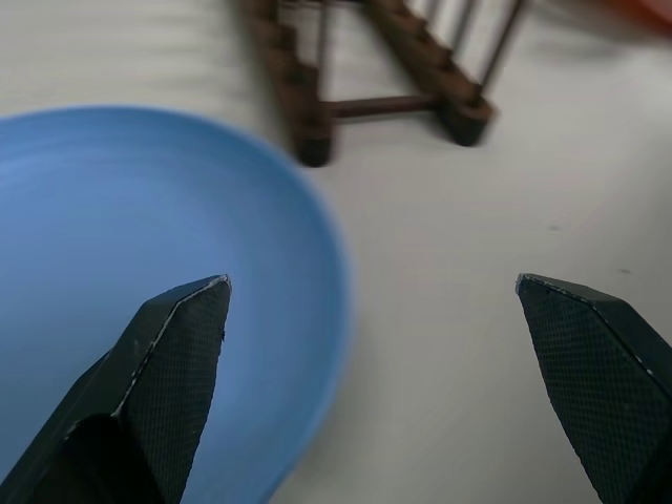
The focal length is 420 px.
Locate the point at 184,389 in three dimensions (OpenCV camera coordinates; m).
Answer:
(-0.027, 0.024, 0.074)

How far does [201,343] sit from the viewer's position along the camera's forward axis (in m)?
0.08

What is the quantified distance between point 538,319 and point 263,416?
0.268ft

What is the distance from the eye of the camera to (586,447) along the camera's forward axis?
76 millimetres

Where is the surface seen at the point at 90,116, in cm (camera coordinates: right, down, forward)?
(-11.1, -6.2, 18.6)

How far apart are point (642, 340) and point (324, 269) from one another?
0.324 feet

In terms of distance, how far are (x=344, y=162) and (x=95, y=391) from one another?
0.18 metres

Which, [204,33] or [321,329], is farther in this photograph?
[204,33]

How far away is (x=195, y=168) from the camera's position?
7.36 inches

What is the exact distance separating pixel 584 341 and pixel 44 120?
0.715 feet

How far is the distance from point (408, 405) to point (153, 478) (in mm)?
92

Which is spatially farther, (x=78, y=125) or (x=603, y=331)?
(x=78, y=125)

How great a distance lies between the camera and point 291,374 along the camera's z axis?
5.24 inches

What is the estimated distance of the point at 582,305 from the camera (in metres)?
0.08

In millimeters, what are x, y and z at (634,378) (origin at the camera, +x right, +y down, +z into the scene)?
(46, 20, 64)

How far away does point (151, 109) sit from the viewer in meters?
0.19

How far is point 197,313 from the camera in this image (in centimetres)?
8.2

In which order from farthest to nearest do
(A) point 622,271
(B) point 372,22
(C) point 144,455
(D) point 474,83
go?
(B) point 372,22 > (D) point 474,83 > (A) point 622,271 > (C) point 144,455

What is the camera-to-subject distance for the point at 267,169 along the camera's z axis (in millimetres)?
177

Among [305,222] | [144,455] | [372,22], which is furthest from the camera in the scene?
[372,22]

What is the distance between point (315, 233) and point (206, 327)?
7.8cm

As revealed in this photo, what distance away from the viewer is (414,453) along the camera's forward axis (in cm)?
12.8

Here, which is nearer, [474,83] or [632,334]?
[632,334]
